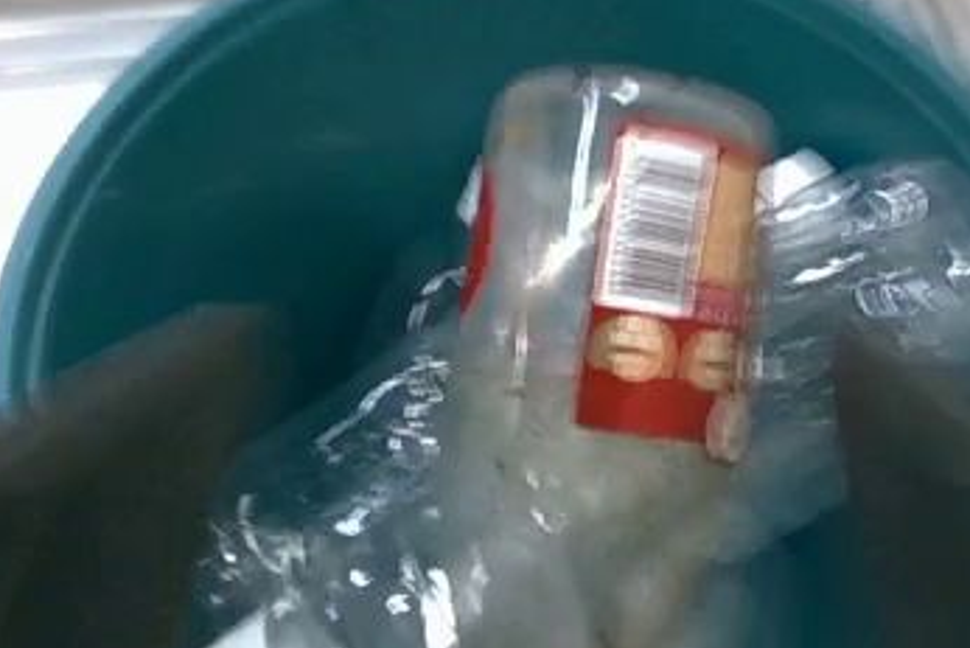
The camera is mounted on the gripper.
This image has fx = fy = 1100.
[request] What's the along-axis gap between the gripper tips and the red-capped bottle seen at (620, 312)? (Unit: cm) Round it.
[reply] Approx. 3 cm.
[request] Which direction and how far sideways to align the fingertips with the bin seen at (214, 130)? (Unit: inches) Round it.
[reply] 3 in to the left to line up with the bin seen at (214, 130).
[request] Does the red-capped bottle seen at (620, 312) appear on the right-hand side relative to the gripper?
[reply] yes
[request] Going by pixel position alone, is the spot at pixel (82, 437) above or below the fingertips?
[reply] In the picture, the spot at pixel (82, 437) is below the fingertips.
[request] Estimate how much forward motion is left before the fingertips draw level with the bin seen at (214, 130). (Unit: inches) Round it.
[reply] The bin seen at (214, 130) is 4 in ahead.
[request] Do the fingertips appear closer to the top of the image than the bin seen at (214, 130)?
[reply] No.
